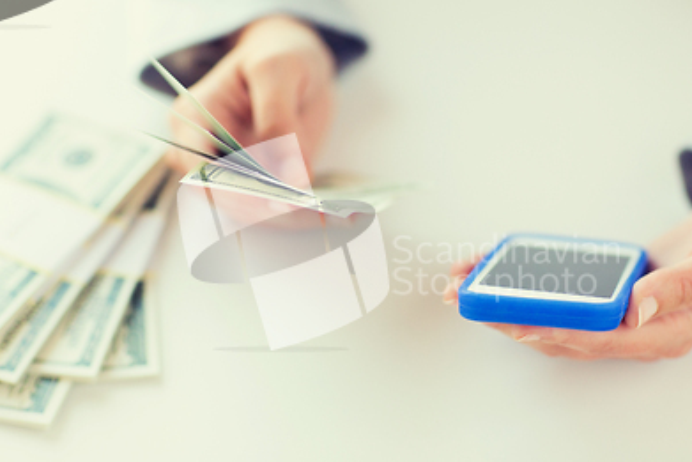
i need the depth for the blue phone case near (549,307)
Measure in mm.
Close to 438 mm.
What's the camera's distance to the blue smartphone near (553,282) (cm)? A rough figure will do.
About 47 cm from the camera.
